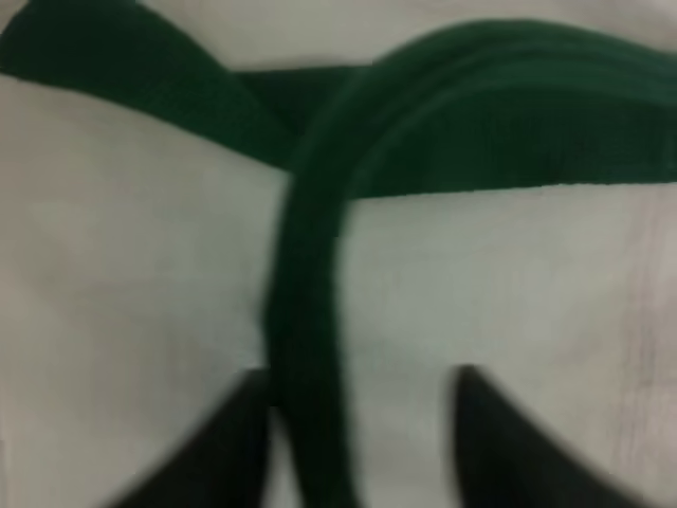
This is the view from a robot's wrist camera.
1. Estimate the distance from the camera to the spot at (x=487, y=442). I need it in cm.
9.6 centimeters
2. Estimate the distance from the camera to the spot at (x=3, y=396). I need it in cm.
23.8 centimeters
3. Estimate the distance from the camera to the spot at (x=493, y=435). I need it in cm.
9.6 centimeters
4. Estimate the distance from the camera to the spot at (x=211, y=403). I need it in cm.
25.0 centimeters
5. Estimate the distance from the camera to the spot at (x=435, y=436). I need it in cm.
26.5 centimeters
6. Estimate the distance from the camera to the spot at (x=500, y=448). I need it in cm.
9.3 centimeters
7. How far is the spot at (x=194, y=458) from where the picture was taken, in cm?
9.0 centimeters
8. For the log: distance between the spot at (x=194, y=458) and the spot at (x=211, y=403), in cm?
16.6 centimeters
